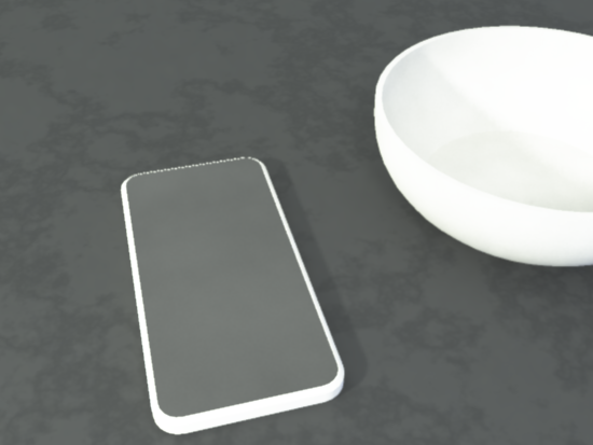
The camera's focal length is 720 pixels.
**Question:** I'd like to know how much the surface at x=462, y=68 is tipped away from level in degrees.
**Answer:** 73°

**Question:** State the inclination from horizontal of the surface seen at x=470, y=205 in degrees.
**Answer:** 87°

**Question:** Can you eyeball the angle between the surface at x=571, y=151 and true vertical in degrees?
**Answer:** 89°

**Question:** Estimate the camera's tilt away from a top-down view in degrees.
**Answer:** 49°

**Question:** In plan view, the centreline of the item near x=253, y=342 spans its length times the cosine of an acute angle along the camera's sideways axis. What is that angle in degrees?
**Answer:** 75°

